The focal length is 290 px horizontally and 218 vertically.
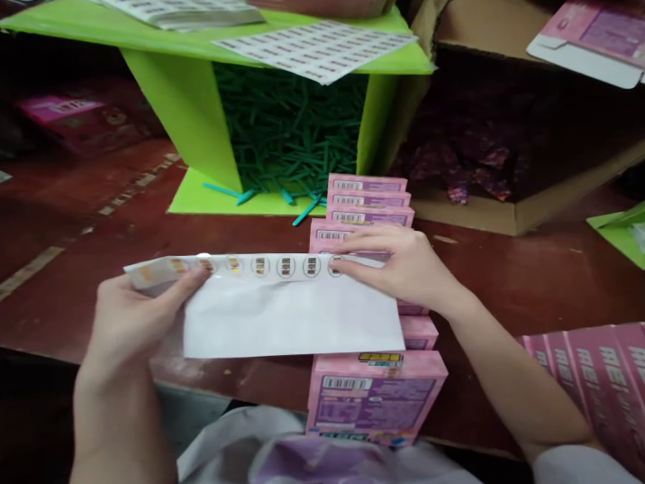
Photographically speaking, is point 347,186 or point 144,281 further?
point 347,186

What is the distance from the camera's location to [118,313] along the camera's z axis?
9.91 inches

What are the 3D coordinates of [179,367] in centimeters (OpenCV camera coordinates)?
(-19.4, 23.0, 43.7)

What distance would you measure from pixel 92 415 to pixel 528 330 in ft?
1.894

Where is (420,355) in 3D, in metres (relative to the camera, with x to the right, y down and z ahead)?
(0.106, 0.159, 0.301)

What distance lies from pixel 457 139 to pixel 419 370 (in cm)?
69.5

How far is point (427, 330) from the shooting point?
1.004ft

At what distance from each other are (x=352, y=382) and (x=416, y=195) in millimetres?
511

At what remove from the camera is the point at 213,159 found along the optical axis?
565 mm

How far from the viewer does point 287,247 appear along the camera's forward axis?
1.843 feet

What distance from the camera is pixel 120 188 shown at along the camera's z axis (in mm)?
648

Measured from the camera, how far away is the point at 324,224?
0.395 m

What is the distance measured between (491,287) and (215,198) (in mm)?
596

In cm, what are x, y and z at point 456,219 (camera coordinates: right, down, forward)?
(30.0, -6.6, 60.4)

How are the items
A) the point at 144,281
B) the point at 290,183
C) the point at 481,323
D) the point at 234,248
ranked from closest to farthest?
1. the point at 481,323
2. the point at 144,281
3. the point at 234,248
4. the point at 290,183

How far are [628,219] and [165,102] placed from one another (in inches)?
38.66

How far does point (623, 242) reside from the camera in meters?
0.592

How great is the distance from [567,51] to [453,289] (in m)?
0.377

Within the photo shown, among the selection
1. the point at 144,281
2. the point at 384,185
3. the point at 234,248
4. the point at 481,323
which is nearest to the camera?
the point at 481,323

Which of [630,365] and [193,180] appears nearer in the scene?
[630,365]

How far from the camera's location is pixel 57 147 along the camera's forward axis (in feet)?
2.251

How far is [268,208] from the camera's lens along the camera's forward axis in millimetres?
612
